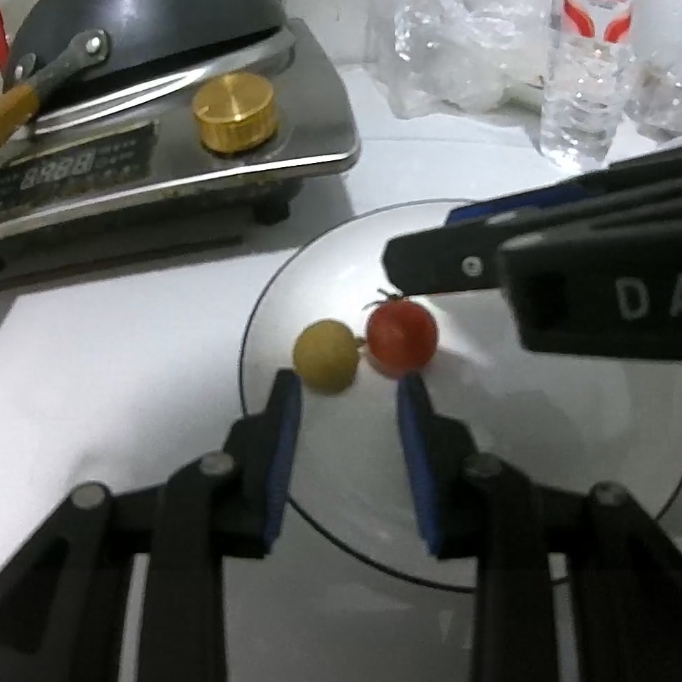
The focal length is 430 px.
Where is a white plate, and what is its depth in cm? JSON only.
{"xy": [578, 424], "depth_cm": 14.0}
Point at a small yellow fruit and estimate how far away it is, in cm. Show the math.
Pixel: (326, 351)
Opposite edges: (326, 320), (326, 393)
Size in pixels = 393 - 320 = 73 px
Physical size ~ 2.7 cm
Distance from the camera = focal length * physical size / size in pixels = 430 * 2.7 / 73 = 15.9 cm
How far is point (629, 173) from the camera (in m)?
0.105
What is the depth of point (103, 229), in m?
0.233
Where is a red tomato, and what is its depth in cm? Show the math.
Pixel: (400, 329)
Opposite edges: (368, 347), (436, 323)
Size in pixels = sqrt((436 - 368)**2 + (347 - 323)**2) = 72 px
Physical size ~ 2.7 cm
Distance from the camera = focal length * physical size / size in pixels = 430 * 2.7 / 72 = 16.1 cm
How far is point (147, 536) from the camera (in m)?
0.063
